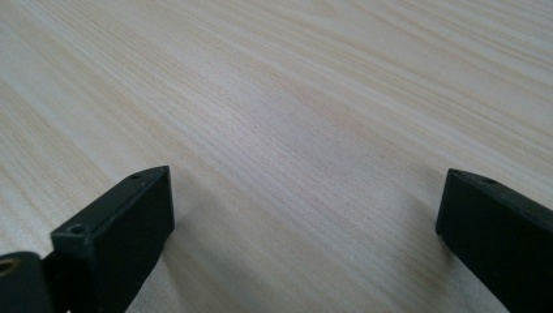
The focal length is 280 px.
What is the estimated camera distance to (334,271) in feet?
0.308

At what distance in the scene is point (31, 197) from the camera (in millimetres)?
106

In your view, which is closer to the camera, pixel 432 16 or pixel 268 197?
pixel 268 197

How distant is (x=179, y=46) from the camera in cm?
14.1

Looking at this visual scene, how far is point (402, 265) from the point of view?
0.311 ft

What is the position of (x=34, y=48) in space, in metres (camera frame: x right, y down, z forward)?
(-0.120, -0.054, 0.141)

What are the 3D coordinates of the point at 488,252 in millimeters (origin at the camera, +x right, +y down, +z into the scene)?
(53, 24, 70)

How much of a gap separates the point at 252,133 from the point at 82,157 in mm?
69

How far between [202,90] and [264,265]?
0.261 feet

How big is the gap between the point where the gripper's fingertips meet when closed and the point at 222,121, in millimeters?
39

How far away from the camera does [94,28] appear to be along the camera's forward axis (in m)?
0.147

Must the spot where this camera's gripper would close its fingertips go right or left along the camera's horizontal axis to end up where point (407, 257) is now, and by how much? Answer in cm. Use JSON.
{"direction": "right", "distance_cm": 3.6}

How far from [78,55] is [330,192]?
0.137 m

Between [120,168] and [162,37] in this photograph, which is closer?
[120,168]

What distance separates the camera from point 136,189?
6.5 cm

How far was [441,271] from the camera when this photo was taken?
0.308 ft

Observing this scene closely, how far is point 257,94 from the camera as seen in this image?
0.417 ft

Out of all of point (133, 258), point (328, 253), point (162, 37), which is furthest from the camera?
point (162, 37)

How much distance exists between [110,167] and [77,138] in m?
0.022

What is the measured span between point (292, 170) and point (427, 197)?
0.051 meters

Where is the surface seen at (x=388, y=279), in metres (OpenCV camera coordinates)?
(0.037, 0.041, 0.093)

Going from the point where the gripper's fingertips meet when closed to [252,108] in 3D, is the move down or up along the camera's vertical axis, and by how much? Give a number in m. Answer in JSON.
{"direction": "up", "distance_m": 0.027}

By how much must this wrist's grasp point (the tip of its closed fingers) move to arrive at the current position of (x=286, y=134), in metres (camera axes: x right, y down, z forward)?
(-0.005, -0.015, 0.005)

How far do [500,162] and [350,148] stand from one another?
59 mm

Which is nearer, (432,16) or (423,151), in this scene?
(423,151)

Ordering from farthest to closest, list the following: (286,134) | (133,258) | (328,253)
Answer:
1. (286,134)
2. (328,253)
3. (133,258)

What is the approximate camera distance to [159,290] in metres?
0.092
